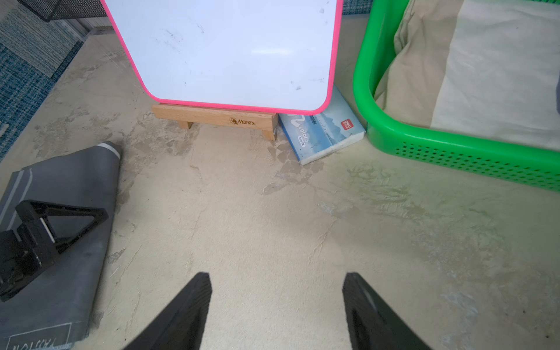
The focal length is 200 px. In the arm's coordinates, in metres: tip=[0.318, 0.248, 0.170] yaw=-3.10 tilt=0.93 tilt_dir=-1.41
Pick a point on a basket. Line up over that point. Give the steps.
Basket: pixel (397, 137)
Spot straight below the gripper: (299, 281)
Error right in the image ≈ 0.103 m
Error up in the image ≈ 0.113 m
Image right, in the arm's axes = (cos(yaw), sin(yaw)) = (cos(-3.10), sin(-3.10)) = (-0.999, -0.042)
Image up, in the arm's axes = (-sin(yaw), cos(yaw)) = (0.042, -0.999)
Move = error right × image right + error up × image up = 0.103 × (-0.999, -0.042) + 0.113 × (0.042, -0.999) = (-0.098, -0.117) m
Target = tip + move = (0.318, 0.248) + (-0.098, -0.117) = (0.220, 0.131) m
Length of the move = √((-0.098)² + (-0.117)²) = 0.153 m
Lined up before the move (within 0.02 m)? 0.153 ≥ 0.02, so no
